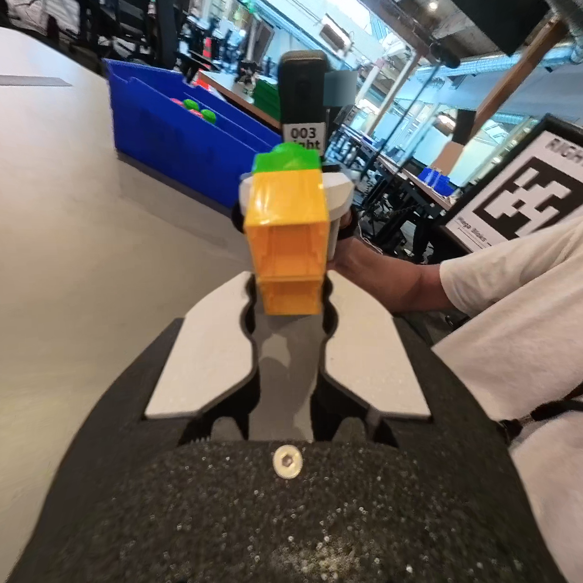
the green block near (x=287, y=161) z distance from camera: 4.4in
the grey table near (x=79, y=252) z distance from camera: 8.6in
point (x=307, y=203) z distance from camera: 3.7in
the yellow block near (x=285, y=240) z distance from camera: 3.8in
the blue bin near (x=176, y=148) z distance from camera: 13.8in
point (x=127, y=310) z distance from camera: 8.0in
